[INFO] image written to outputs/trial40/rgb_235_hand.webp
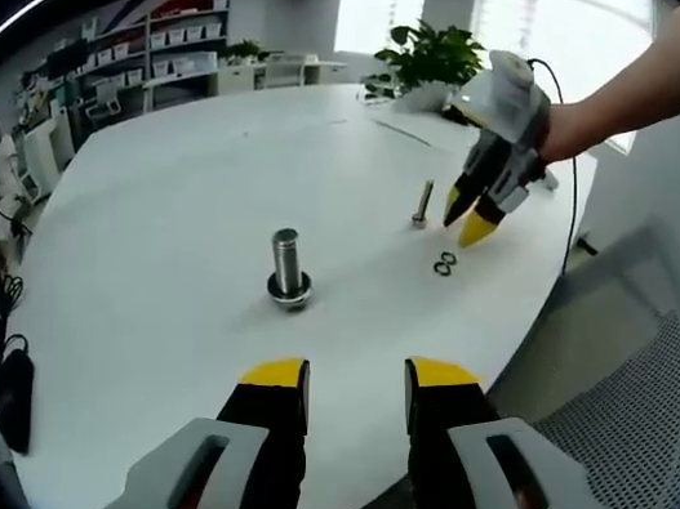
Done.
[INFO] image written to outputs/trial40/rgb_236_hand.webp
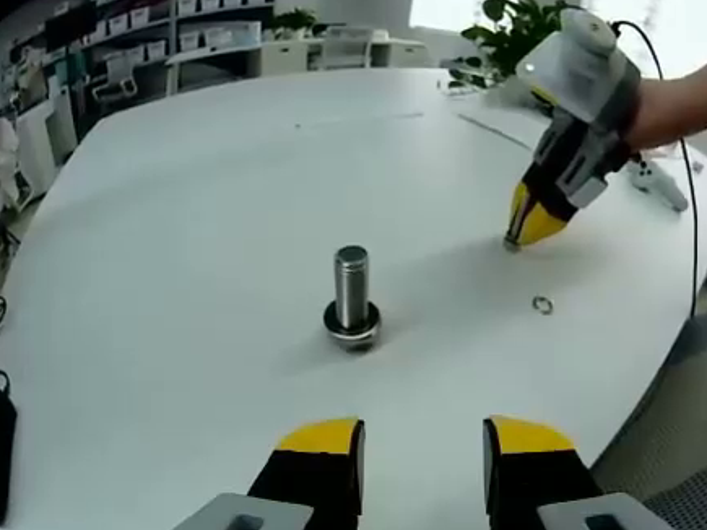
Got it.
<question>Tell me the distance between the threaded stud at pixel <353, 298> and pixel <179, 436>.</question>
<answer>0.138m or so.</answer>
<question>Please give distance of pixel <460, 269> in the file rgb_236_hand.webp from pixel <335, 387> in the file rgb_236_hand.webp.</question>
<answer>Straight line: 0.148m.</answer>
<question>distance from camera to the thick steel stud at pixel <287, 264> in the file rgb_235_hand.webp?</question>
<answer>Roughly 0.193m.</answer>
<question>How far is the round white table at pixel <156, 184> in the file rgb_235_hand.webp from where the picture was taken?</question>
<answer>Around 0.355m.</answer>
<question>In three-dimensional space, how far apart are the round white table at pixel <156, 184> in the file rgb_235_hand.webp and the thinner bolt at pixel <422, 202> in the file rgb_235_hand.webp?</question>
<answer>They're about 0.395m apart.</answer>
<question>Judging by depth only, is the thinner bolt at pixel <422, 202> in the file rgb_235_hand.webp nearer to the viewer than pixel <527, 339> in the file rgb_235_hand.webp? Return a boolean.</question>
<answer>false</answer>
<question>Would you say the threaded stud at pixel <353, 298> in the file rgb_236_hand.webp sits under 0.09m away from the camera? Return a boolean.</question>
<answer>false</answer>
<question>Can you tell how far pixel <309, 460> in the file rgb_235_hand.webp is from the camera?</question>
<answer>Maybe 0.135m.</answer>
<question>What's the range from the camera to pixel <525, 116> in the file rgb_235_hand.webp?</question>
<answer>About 0.166m from the camera.</answer>
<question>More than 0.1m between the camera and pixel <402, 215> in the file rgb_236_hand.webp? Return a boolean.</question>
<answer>true</answer>
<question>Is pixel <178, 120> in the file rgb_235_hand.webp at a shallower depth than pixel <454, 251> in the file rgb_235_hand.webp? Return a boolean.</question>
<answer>false</answer>
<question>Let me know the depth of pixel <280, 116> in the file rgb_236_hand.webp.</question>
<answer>0.608m or so.</answer>
